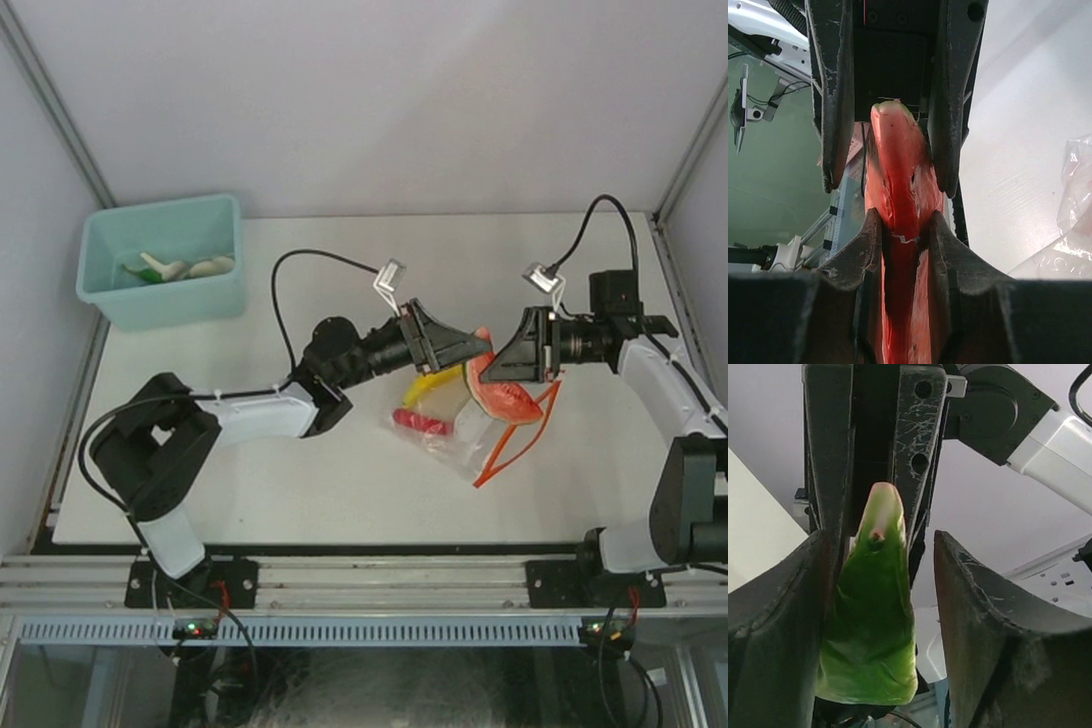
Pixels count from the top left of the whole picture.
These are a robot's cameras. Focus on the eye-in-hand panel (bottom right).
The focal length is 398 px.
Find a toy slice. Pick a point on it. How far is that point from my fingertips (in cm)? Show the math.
Where the fingertips would meet: pixel (881, 540), depth ~ 14.9 cm
Toy slice: pixel (869, 638), depth ~ 12.3 cm
Forward = object depth - fingertip depth = 12.3 - 14.9 = -2.6 cm
Right of the fingertips ~ -0.3 cm
Down from the fingertips ~ 2.7 cm
Distance = sqrt(forward**2 + right**2 + down**2) = sqrt((-2.6)**2 + (-0.3)**2 + 2.7**2) = 3.8 cm
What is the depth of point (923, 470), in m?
0.176
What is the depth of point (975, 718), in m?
0.084
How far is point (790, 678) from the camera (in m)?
0.088
